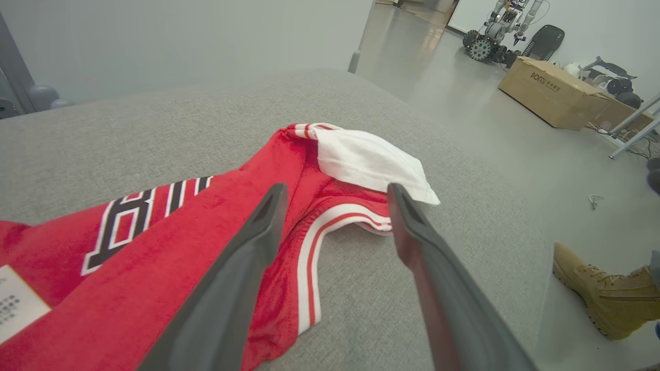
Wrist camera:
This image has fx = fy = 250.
Input: how far point 504,131 from the red cloth at 170,232
Roughly is fine.
Output: 180cm
Input: Find out if point 218,58 is farther than 30cm from the camera
Output: yes
Input: which is nearer, the red cloth at 170,232 or the cardboard box at 557,92
Output: The red cloth, it seems.
Input: does point 147,15 sit closer to the lens than point 442,163 does
Output: no
Input: Which is farther out, point 390,36 or point 101,153?
Output: I'd go with point 390,36.
